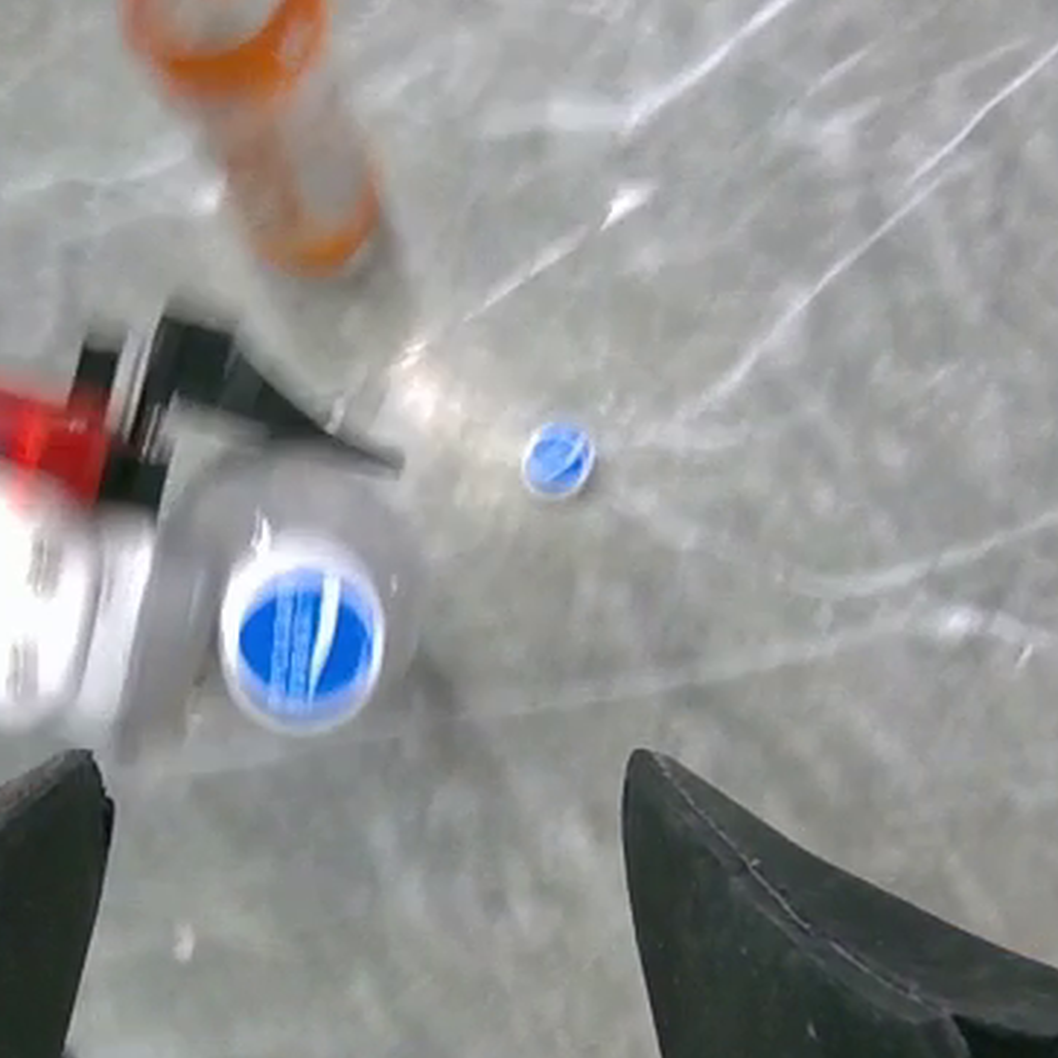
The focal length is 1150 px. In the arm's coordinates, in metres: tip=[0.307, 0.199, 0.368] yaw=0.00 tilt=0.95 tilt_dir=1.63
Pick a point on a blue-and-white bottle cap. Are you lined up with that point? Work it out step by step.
Blue-and-white bottle cap: pixel (304, 613)
Where the gripper would land, going straight down: (474, 737)
Offset right in the picture: about -0.017 m
Offset up in the picture: about 0.027 m
Picture right, in the arm's axes = (cos(yaw), sin(yaw)) = (cos(0.00), sin(0.00)) = (1.000, 0.000)
Picture up, in the arm's axes = (-sin(yaw), cos(yaw)) = (0.000, 1.000)
Move = offset right * picture right + offset up * picture up = -0.017 * (1.000, 0.000) + 0.027 * (0.000, 1.000) = (-0.017, 0.027) m
Goal = tip + move = (0.307, 0.199) + (-0.017, 0.027) = (0.290, 0.226) m
Length of the move = sqrt((-0.017)^2 + 0.027^2) = 0.032 m
Lined up (within 0.02 m)? 0.032 >= 0.02, so no
